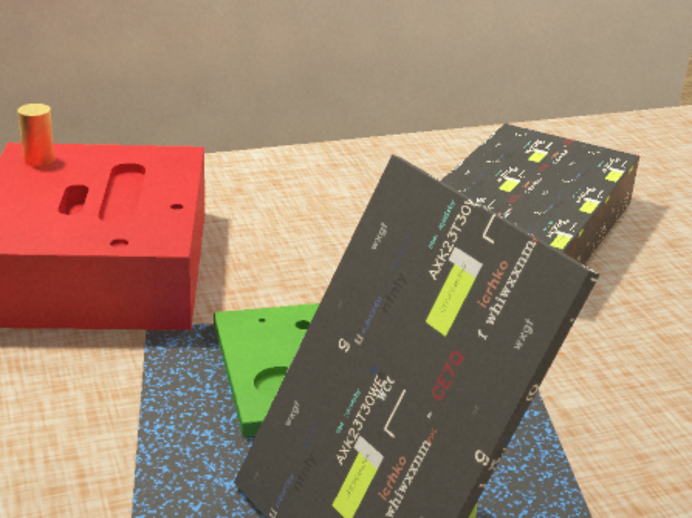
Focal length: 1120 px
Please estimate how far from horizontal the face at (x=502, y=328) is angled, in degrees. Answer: 62°
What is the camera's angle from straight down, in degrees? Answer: 60°
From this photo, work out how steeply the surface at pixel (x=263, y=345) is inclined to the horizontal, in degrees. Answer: 0°
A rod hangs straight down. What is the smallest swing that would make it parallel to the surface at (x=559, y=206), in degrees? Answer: 90°
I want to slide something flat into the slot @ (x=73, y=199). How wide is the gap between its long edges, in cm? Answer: 2 centimetres
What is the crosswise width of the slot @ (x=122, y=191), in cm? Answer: 3 centimetres
